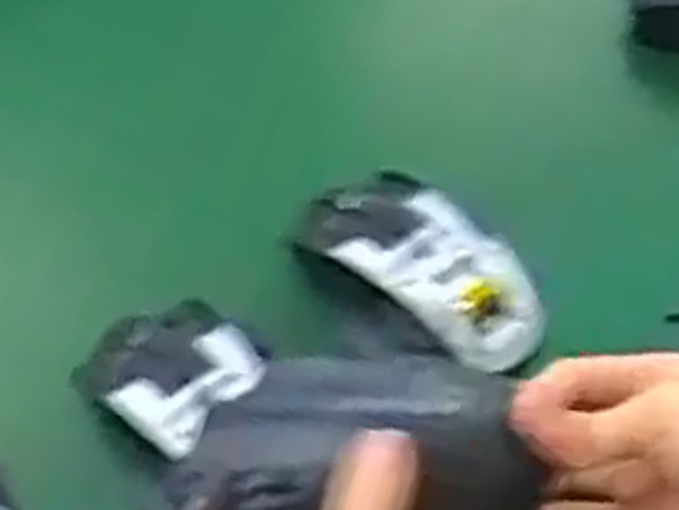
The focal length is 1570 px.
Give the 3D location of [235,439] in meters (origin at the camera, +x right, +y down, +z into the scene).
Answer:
(-0.032, 0.057, 0.491)

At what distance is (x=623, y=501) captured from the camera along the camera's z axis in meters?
0.530

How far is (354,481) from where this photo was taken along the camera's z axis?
0.470 m

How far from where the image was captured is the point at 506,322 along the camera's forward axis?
24.80 inches

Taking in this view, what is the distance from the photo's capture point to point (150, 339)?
612mm

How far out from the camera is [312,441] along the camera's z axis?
48.4 centimetres

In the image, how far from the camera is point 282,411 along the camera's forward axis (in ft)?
1.620

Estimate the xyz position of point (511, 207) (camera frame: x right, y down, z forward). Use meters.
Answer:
(0.101, -0.028, 0.924)

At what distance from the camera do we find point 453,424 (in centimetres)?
49.5

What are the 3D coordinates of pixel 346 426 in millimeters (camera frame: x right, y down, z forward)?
(2, 53, 483)

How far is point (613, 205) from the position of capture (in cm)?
91.3

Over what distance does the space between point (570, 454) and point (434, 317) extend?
135 millimetres

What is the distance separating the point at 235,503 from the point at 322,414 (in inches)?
1.50

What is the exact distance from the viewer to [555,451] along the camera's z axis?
500mm
